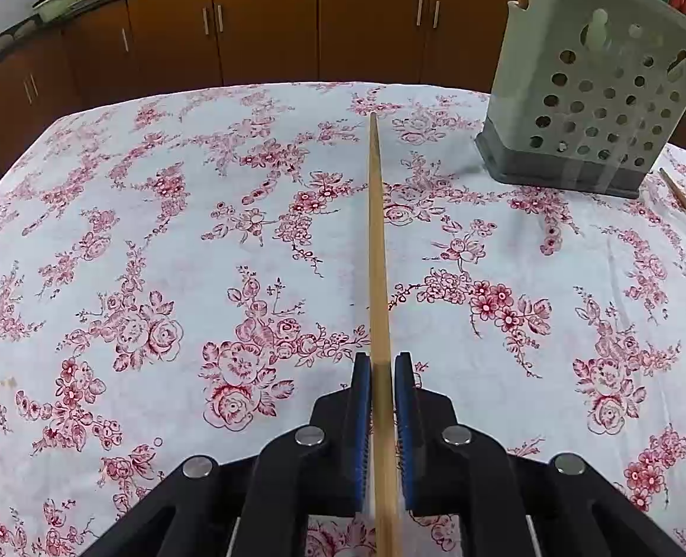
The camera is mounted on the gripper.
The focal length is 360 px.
**Between the spot at <678, 233> and the spot at <174, 159>, how far is it in centimetres?**
36.0 centimeters

**What's the depth of the spot at <678, 233> in this frame in centimetres?**
17.9 centimeters

**The spot at <474, 31>: how much farther than the spot at <311, 313> in centimetres?**
85.8 centimeters

**what is distance of the spot at <174, 159> to the camera
I need it in centimetres.**
21.9 centimeters

**Let me know the depth of the spot at <112, 398>. I need it in centimetres.**
12.0 centimeters

